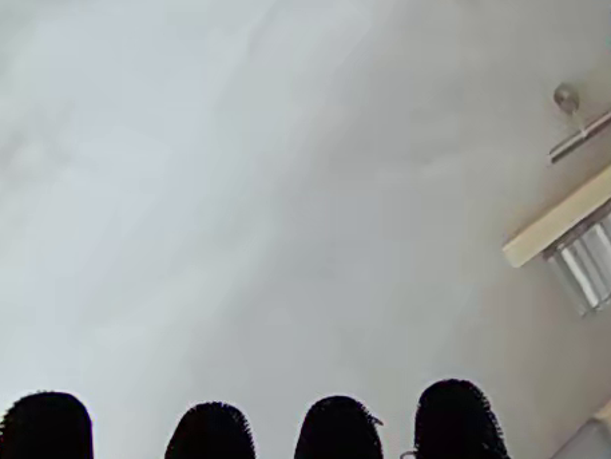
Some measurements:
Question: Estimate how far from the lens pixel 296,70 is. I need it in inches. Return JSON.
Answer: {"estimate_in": 25.5}

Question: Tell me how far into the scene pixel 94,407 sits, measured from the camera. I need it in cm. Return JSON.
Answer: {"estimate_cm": 55.9}

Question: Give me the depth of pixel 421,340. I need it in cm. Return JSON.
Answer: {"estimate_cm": 64.5}

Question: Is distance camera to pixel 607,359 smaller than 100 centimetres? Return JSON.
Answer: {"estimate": true}

